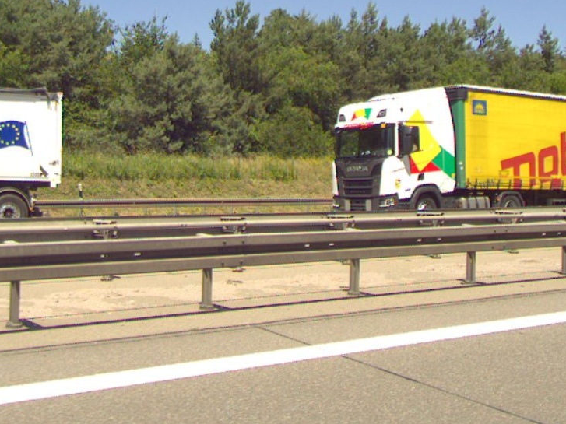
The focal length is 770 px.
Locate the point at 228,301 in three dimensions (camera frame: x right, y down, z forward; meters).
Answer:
(-0.57, 0.87, 7.82)

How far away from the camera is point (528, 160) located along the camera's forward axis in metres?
25.2

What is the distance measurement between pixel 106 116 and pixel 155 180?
11.3 meters

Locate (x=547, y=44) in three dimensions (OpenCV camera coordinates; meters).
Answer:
(26.89, -16.72, 83.28)

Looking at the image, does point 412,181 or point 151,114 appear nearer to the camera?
point 412,181

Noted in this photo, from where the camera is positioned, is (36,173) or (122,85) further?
(122,85)

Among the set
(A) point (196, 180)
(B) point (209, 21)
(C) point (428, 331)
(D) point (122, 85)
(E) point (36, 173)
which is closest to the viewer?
(C) point (428, 331)

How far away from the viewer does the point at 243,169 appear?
117 ft

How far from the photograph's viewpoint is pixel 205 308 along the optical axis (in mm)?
7481

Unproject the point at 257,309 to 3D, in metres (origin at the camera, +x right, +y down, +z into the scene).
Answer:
(-0.27, 0.89, 7.48)

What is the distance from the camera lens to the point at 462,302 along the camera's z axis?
8396 mm

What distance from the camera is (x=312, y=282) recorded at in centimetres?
926

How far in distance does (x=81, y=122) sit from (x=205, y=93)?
22333mm

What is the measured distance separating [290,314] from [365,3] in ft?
218

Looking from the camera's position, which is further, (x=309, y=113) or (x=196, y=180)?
(x=309, y=113)

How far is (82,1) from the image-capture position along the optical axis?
177ft

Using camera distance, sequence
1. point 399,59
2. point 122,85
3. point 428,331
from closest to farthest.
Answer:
point 428,331
point 122,85
point 399,59

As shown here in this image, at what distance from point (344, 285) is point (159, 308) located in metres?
2.41

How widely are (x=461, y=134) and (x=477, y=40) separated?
58.5m

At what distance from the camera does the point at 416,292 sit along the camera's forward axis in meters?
8.85

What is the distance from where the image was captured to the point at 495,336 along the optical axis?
6.90 metres

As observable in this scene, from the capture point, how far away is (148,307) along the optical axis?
733cm

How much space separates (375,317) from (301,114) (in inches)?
1659
